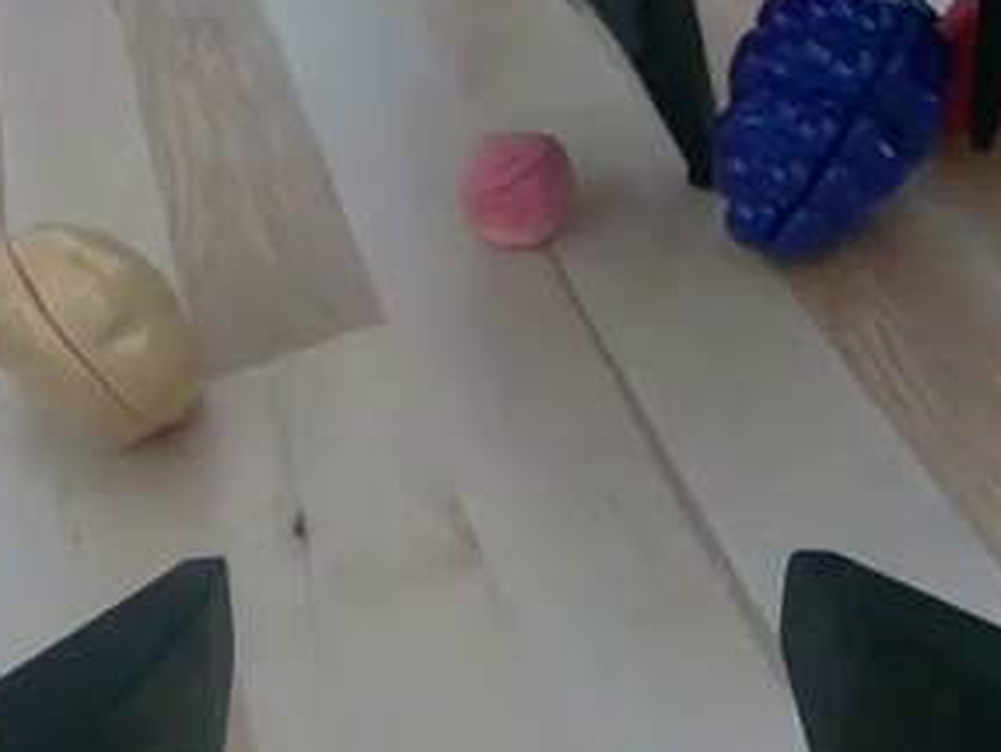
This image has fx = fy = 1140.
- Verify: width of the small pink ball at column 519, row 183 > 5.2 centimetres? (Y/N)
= N
